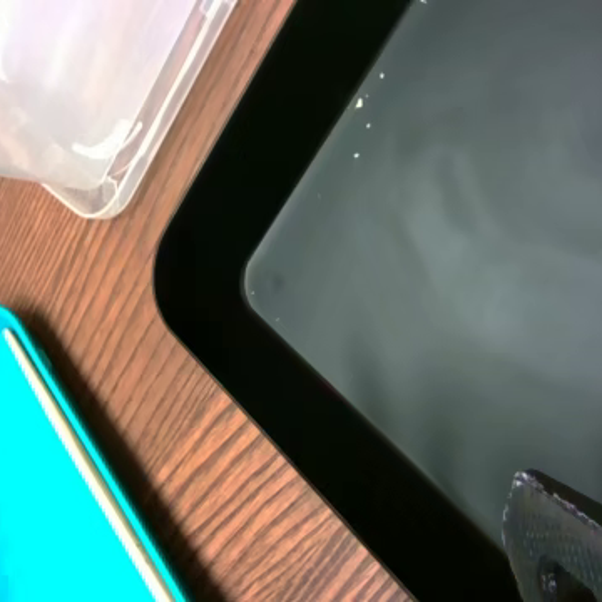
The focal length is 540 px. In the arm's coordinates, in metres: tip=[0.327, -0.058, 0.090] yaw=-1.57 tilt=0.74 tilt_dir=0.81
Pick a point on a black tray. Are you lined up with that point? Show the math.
Black tray: pixel (517, 251)
Going straight down, the gripper lands at: (414, 419)
Offset right in the picture ≈ 0.031 m
Offset up in the picture ≈ 0.053 m
Picture right, in the arm's axes = (cos(yaw), sin(yaw)) = (cos(-1.57), sin(-1.57)) = (0.001, -1.000)
Picture up, in the arm's axes = (-sin(yaw), cos(yaw)) = (1.000, 0.001)
Move = offset right · picture right + offset up · picture up = 0.031 · (0.001, -1.000) + 0.053 · (1.000, 0.001) = (0.053, -0.031) m
New position = tip + move = (0.327, -0.058) + (0.053, -0.031) = (0.380, -0.089) m
Distance to move = √(0.053² + (-0.031)²) = 0.061 m
Lined up (within 0.02 m)? 0.061 ≥ 0.02, so no
